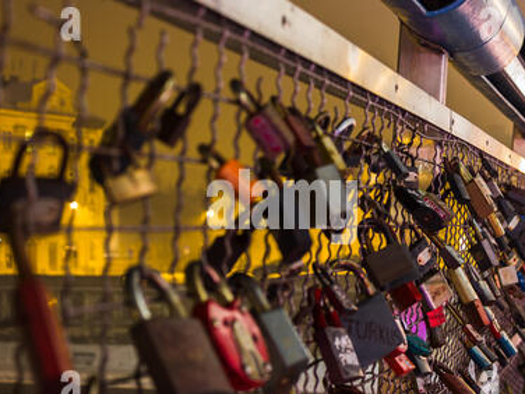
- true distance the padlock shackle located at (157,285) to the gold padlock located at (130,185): 6.1 cm.
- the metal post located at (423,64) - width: 5.2 cm.
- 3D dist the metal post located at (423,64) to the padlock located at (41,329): 69.4 cm.
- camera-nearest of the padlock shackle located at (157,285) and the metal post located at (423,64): The padlock shackle.
